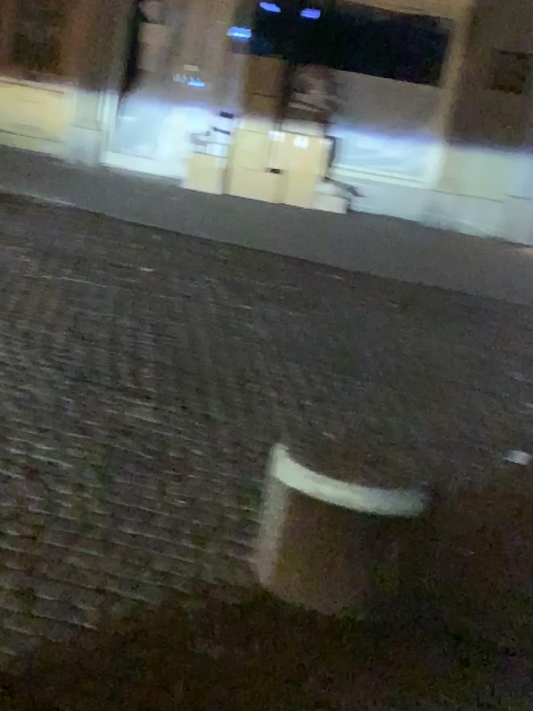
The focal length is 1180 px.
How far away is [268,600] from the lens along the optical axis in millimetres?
3283

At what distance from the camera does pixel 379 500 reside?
3.20 meters

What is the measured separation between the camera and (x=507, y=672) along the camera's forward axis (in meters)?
3.10

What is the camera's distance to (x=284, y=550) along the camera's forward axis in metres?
3.30

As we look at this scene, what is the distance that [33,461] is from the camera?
4040 millimetres

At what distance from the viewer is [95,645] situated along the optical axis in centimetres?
286

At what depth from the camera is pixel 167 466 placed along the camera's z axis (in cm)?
424

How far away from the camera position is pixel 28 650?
9.09 feet
